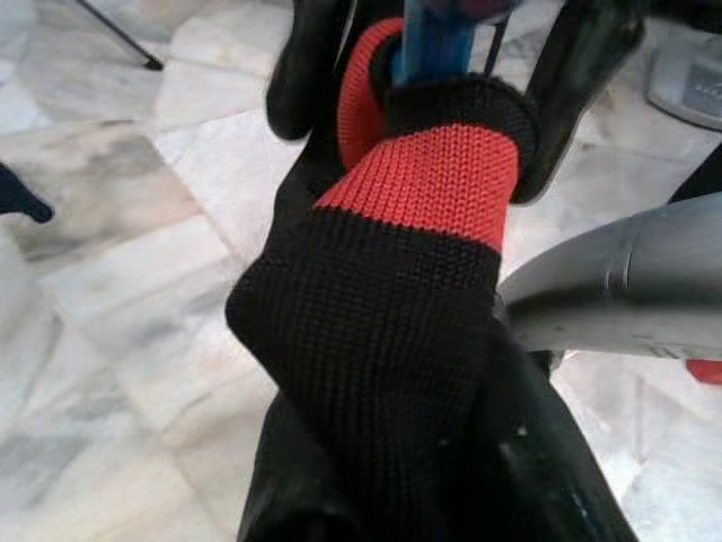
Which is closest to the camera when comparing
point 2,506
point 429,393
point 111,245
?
point 429,393

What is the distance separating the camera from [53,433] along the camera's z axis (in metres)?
0.721

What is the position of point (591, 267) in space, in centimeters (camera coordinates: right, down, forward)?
(16.0, -0.5, 31.7)

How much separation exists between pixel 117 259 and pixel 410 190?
3.008ft

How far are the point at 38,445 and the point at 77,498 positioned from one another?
0.107 metres

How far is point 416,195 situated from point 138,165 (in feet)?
3.327

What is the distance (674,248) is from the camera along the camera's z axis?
0.266m

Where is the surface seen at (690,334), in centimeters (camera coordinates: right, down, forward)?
(19.9, 3.6, 27.3)

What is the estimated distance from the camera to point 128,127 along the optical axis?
38.12 inches

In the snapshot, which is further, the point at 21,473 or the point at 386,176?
the point at 21,473

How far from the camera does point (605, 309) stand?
31.2 cm

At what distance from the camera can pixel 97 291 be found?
823mm

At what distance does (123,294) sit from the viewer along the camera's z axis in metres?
0.824

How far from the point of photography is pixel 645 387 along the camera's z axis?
836 mm

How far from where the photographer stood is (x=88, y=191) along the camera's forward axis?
901 millimetres

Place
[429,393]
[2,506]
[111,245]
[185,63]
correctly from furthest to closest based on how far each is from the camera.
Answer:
[185,63], [111,245], [2,506], [429,393]

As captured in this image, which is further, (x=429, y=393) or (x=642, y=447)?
(x=642, y=447)

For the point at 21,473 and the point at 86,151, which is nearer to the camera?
the point at 21,473

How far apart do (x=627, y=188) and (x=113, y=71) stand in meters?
1.202

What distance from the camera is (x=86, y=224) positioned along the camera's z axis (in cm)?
87.4

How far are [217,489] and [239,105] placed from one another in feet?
2.567

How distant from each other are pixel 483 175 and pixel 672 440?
0.957 meters

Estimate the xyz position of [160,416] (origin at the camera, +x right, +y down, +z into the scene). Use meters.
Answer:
(-0.333, 0.233, 0.745)
